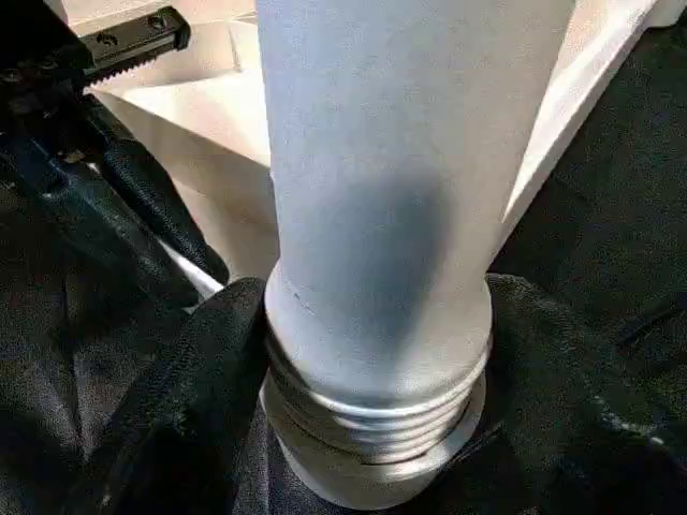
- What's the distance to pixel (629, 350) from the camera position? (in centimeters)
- 19 centimeters
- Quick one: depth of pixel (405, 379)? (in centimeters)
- 8 centimeters
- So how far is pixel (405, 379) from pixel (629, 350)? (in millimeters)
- 161 millimeters
